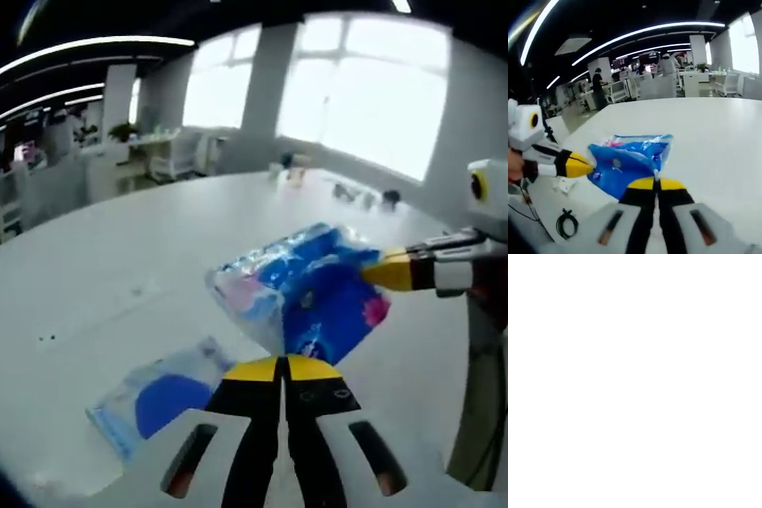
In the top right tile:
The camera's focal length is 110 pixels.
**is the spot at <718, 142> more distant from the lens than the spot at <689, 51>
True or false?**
false

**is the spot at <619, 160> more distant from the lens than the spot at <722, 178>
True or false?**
false

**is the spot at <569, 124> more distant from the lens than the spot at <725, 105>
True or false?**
true

